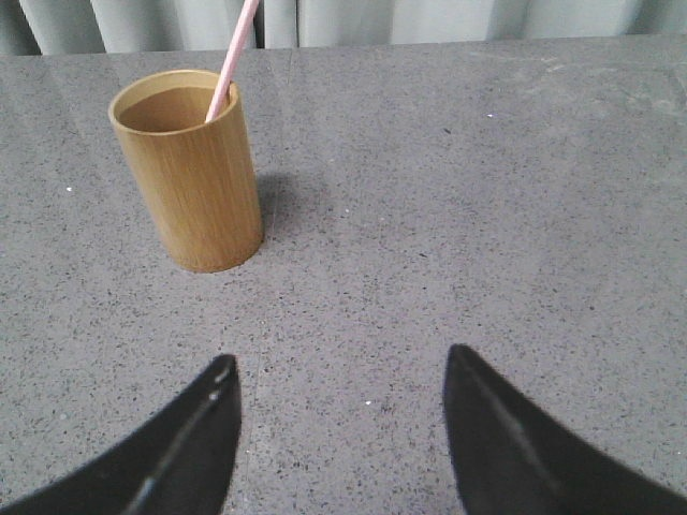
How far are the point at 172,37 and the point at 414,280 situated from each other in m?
0.495

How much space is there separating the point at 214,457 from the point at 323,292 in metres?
0.305

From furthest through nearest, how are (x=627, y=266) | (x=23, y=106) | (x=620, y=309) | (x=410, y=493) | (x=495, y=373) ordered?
(x=23, y=106) → (x=627, y=266) → (x=620, y=309) → (x=410, y=493) → (x=495, y=373)

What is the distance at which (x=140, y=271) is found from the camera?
1.358 feet

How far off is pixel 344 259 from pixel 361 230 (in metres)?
0.036

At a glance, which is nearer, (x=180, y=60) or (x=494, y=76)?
(x=494, y=76)

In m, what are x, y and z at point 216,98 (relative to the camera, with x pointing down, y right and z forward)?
(-0.097, -0.082, 0.352)

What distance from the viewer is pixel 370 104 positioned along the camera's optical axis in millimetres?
574

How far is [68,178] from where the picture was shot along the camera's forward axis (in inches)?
19.57

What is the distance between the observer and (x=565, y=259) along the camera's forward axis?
16.24 inches

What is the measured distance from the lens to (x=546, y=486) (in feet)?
0.214

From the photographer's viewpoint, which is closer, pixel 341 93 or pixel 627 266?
pixel 627 266

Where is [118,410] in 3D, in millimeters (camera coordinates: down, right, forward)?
(104, -139, 335)

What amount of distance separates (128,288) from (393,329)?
0.664 feet

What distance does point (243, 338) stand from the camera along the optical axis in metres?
0.369

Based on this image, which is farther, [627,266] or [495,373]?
[627,266]

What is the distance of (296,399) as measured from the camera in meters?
0.336

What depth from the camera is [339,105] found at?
1.884 feet

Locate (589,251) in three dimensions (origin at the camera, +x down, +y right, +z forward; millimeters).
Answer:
(5, 196, 417)

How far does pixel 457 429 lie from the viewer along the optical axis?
0.104 m

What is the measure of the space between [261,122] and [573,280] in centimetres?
33.9

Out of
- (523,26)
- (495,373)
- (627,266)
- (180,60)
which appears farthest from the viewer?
(523,26)

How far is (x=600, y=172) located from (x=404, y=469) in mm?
331
